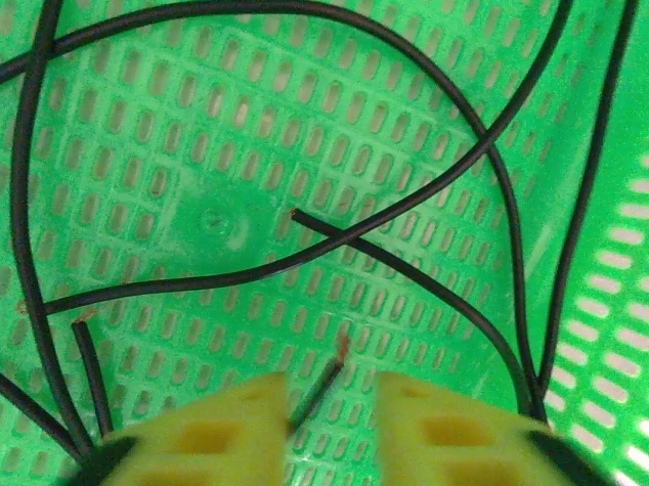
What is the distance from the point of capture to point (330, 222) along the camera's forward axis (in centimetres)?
11.0

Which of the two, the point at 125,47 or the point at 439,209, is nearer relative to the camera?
the point at 125,47

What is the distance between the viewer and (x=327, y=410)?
0.397 ft

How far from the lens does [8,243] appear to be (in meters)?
0.095

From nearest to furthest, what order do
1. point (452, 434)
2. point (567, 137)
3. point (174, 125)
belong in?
point (452, 434), point (174, 125), point (567, 137)

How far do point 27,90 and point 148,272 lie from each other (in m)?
0.048

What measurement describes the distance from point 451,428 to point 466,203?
0.065 m

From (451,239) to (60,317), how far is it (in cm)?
10.8

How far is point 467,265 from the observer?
120 mm

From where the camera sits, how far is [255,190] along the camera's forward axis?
10.4cm

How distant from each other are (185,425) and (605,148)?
0.131 metres

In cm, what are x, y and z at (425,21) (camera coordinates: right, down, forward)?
(2.6, -5.8, 10.4)

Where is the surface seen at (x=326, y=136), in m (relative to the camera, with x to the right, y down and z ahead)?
(0.000, -0.028, 0.104)

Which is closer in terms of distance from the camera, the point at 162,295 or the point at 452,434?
the point at 452,434

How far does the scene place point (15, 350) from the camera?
0.329 feet

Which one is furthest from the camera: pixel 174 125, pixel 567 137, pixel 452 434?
pixel 567 137

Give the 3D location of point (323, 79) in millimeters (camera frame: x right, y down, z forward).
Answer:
(0, -41, 102)

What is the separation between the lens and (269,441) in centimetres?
6.4

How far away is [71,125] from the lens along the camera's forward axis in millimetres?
92

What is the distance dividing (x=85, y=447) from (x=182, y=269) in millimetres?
51

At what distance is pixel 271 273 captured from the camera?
0.344 ft

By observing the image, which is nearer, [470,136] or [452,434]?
[452,434]

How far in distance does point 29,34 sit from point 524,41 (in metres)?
0.123
